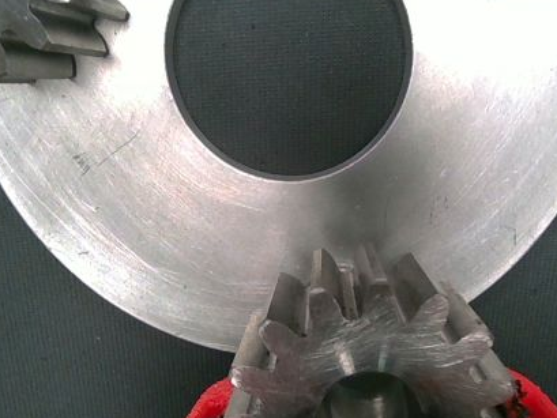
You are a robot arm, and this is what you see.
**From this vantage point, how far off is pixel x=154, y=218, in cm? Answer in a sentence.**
Looking through the camera, pixel x=154, y=218 is about 12.0 centimeters away.

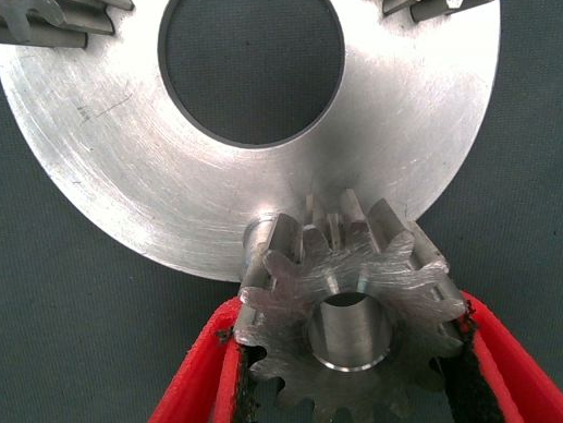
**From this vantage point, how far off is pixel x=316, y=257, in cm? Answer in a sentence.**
Looking through the camera, pixel x=316, y=257 is about 7.0 centimeters away.

